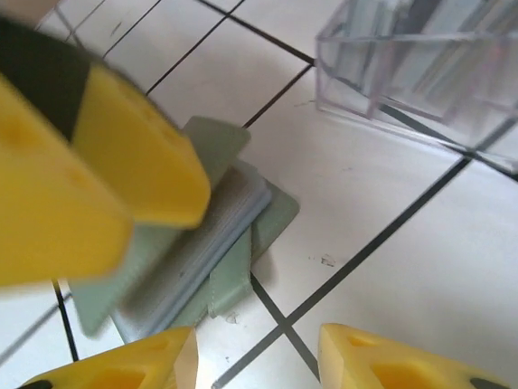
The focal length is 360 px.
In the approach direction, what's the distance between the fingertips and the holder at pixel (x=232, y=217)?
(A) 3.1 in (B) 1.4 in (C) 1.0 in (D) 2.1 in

(A)

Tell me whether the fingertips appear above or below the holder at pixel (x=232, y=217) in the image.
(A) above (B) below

(B)

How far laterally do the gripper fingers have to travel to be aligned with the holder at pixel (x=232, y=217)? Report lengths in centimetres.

Left 1.0 cm

